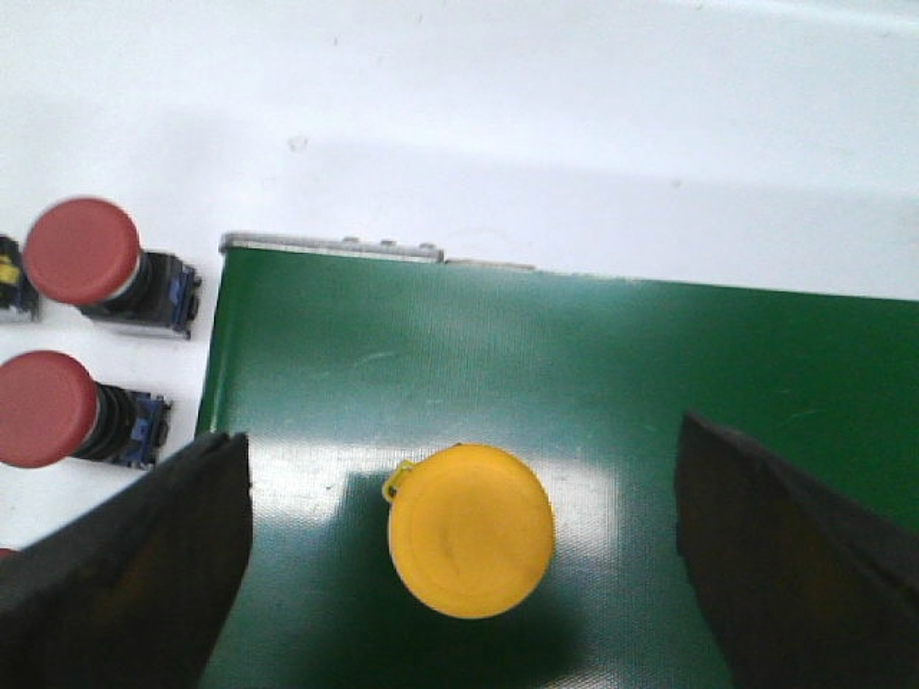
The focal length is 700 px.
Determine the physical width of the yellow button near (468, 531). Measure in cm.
3.4cm
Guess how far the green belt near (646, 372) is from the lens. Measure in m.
0.241m
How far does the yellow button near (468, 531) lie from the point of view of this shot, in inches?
5.6in
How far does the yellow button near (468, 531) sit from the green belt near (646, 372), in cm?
11.9cm
